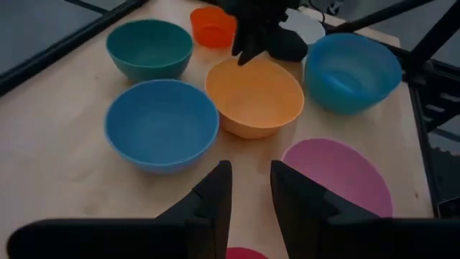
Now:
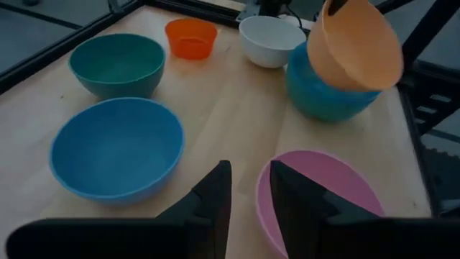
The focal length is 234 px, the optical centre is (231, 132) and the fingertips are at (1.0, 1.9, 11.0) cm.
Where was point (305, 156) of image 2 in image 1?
[322, 143]
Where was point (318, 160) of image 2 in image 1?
[334, 148]
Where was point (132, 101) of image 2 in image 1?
[171, 83]
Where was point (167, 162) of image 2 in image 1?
[203, 139]
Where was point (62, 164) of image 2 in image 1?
[111, 135]
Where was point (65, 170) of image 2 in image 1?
[116, 138]
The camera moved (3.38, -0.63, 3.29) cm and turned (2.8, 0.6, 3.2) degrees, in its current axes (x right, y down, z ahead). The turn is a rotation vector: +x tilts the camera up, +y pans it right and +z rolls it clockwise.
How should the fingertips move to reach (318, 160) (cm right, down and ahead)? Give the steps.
Same point in image 1: (334, 148)
Lens distortion: small
With the camera's turn undone = (334, 148) rotated by (-2.8, -0.6, -3.2) degrees = (333, 154)
Parallax in x = 333 - 318 = 15 px
Pixels from centre = 333 - 231 = 102 px
Depth = (focal length * move right - pixels from centre * move ahead) / parallax = (234 * 3.38 - 102 * 3.29) / 15 = (790.92 - 335.58) / 15 = 455.34 / 15 = 30.4 cm
Right of the camera = (x - centre x) * depth / focal length = (318 - 231) * 30.4 / 234 = 11.3 cm
Down from the camera = (y - centre y) * depth / focal length = (160 - 132) * 30.4 / 234 = 3.6 cm
Offset = (right, down, depth) - fingertips = (11.3, 3.6, 30.4) - (1.0, 1.9, 11.0) = (10.3, 1.7, 19.4) cm
Between the fingers? no
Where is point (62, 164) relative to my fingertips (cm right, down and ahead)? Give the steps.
Same point in image 1: (111, 135)
Lens distortion: small
With the camera's turn undone = (111, 135) rotated by (-2.8, -0.6, -3.2) degrees = (108, 153)
Parallax in x = 108 - 62 = 46 px
Pixels from centre = 108 - 231 = -123 px
Depth = (focal length * move right - pixels from centre * move ahead) / parallax = (234 * 3.38 - (-123) * 3.29) / 46 = (790.92 - (-404.67)) / 46 = 1195.59 / 46 = 26.0 cm
Right of the camera ≈ -19.1 cm
Down from the camera ≈ 3.7 cm
Offset = (right, down, depth) - fingertips = (-19.1, 3.7, 26.0) - (1.0, 1.9, 11.0) = (-20.1, 1.8, 15.0) cm
Between the fingers? no
